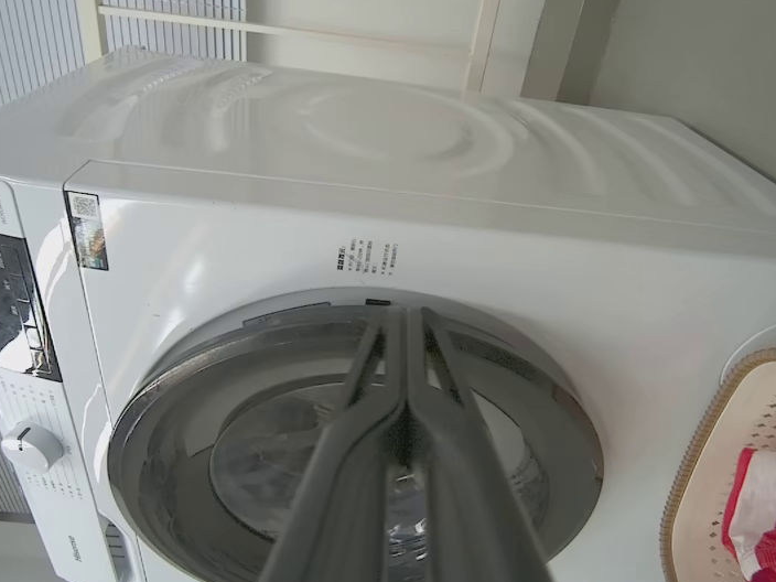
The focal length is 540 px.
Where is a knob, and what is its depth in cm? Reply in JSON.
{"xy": [33, 449], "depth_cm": 59.7}
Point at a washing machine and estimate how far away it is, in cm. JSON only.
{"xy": [191, 209], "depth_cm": 44.0}
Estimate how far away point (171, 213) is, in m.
0.441
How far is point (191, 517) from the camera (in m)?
0.606
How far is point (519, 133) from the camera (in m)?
0.725
